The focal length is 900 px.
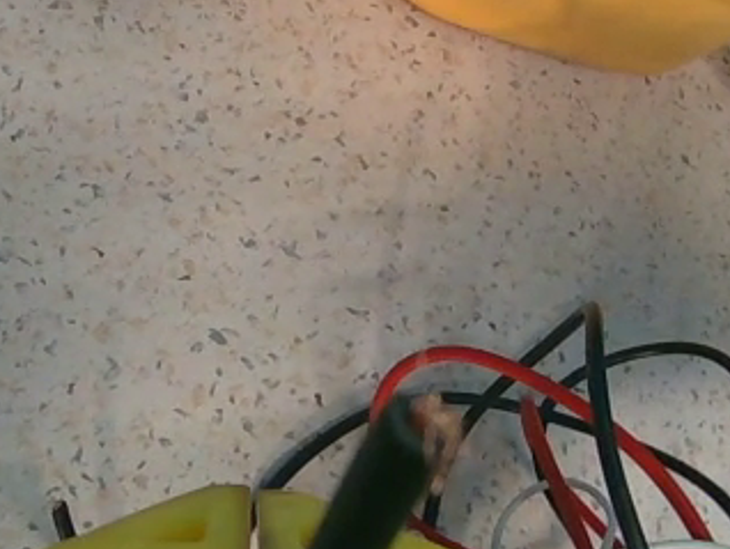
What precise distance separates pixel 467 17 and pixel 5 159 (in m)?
0.144

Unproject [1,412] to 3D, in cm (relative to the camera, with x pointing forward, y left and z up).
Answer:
(18.0, 7.5, -2.9)

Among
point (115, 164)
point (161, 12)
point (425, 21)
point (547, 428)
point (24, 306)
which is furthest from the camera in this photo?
point (425, 21)

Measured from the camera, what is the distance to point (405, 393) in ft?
0.763

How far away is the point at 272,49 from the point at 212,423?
4.14 inches

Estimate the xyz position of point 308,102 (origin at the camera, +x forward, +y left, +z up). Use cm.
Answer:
(24.5, 1.6, 4.8)

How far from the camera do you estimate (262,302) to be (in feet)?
0.720

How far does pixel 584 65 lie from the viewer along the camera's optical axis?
31.0 cm

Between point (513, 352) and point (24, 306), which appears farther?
point (513, 352)

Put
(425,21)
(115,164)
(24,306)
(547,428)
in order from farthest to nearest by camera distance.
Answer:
(425,21) → (547,428) → (115,164) → (24,306)

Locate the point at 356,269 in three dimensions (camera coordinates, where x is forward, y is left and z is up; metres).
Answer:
(0.237, 0.003, 0.001)

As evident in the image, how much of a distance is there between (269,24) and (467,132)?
0.224 ft

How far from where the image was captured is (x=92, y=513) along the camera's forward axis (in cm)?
18.4

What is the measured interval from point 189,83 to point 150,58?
12 millimetres

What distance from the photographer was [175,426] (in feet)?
0.652

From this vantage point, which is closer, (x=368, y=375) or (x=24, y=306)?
(x=24, y=306)

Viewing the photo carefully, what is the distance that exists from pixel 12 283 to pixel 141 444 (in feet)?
0.148

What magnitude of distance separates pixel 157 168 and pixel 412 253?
7.4 centimetres

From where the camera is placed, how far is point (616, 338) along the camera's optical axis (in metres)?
0.277

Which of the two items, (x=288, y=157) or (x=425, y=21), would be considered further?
(x=425, y=21)

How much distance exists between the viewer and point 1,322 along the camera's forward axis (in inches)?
7.28

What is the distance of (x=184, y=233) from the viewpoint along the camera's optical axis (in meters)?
0.214

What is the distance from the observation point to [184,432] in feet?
0.654
